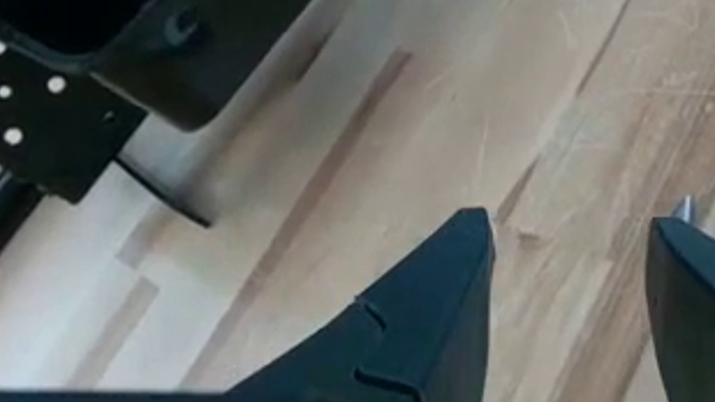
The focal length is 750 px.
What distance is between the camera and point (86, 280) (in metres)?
0.35

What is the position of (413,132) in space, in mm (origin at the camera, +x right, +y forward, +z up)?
(20, 269, 24)

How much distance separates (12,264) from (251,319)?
18.4 centimetres

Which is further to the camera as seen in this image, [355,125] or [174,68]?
[355,125]

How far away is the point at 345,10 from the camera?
1.106 ft

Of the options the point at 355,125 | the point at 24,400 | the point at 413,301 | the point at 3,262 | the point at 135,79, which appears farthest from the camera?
the point at 3,262

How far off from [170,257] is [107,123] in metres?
0.07

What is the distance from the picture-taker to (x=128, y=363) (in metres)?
0.30

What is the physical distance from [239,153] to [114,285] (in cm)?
7.4

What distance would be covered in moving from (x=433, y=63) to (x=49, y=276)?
209 mm

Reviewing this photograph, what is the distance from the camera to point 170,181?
0.35 metres

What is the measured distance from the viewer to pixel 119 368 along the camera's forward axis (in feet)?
1.01

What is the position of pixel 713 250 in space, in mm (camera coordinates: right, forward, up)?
(43, 85, -6)

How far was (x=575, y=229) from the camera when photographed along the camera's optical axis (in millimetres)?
206

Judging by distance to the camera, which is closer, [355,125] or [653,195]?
[653,195]

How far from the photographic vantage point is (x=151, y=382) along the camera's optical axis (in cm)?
29.1

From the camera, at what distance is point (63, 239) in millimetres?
387

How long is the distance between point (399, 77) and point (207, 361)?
0.400ft

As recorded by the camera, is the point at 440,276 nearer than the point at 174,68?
Yes

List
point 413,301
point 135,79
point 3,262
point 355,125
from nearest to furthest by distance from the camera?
1. point 413,301
2. point 135,79
3. point 355,125
4. point 3,262

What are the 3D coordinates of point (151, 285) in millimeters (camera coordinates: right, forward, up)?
(-79, 322, -32)

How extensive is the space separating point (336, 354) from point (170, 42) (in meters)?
0.19

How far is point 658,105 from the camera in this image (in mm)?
206
